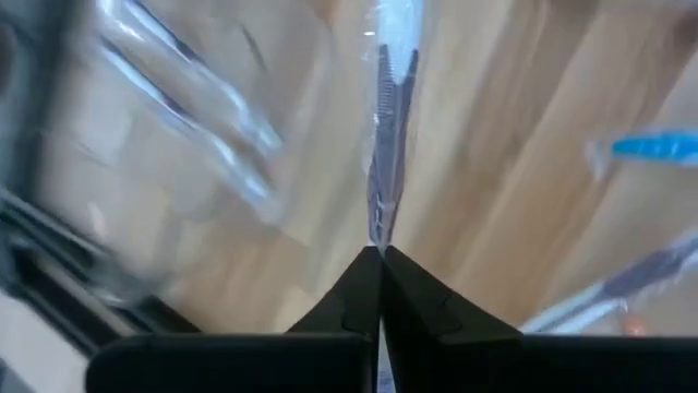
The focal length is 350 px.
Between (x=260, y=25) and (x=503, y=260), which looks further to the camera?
(x=260, y=25)

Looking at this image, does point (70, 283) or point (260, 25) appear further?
point (70, 283)

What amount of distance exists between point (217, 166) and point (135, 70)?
0.347ft

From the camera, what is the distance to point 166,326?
268mm

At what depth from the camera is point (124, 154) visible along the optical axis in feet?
0.917

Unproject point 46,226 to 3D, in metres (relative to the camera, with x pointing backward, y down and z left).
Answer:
(-0.304, 0.023, 0.265)

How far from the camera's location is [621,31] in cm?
16.3

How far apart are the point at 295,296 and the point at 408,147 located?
0.122 metres

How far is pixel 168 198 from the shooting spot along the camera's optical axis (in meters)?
0.266

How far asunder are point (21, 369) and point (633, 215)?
1.642ft

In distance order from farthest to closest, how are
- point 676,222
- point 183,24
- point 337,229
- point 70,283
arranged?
1. point 70,283
2. point 183,24
3. point 337,229
4. point 676,222

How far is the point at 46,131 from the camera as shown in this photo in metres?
0.308

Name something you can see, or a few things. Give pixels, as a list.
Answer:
- wrapped toothbrush (389,109)

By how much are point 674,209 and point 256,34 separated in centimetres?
24.9

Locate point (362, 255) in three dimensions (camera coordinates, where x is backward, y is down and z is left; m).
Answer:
(-0.096, 0.015, -0.003)

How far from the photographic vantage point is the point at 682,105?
6.18 inches

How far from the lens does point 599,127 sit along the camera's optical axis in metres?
0.169

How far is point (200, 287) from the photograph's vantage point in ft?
0.863
